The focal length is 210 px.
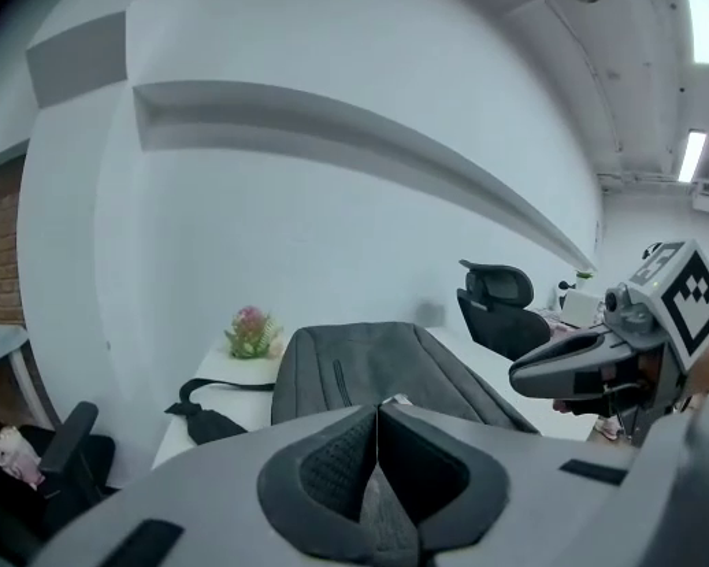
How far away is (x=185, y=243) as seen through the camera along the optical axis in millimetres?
578

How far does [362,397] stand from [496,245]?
1.317 m

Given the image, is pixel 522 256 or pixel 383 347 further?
pixel 522 256

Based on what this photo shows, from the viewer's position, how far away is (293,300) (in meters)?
0.742

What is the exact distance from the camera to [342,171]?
737 millimetres

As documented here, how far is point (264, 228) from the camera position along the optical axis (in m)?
0.670

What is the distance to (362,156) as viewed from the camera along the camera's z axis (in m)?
0.752

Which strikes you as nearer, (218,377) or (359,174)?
(218,377)

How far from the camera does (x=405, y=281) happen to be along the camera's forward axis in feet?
3.009

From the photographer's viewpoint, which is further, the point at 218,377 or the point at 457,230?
the point at 457,230

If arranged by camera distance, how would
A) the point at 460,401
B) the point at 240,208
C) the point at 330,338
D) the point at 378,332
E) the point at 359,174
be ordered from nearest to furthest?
the point at 460,401
the point at 330,338
the point at 378,332
the point at 240,208
the point at 359,174

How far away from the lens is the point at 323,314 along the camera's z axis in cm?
79.4

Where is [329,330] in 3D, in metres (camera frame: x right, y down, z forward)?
(-0.053, 0.097, 0.419)

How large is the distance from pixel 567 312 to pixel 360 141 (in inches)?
68.88

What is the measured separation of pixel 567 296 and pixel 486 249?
2.707ft

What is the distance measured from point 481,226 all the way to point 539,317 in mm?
753

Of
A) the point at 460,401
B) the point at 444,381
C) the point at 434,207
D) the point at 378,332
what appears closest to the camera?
the point at 460,401

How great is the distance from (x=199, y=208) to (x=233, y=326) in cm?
43.5

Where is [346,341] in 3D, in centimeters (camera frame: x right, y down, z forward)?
(-1.6, 11.4, 39.6)

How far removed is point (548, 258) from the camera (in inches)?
60.62

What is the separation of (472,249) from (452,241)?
0.181 meters

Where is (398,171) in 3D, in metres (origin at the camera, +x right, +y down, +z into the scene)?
(0.181, -0.479, 0.822)

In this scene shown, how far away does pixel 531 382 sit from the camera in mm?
120
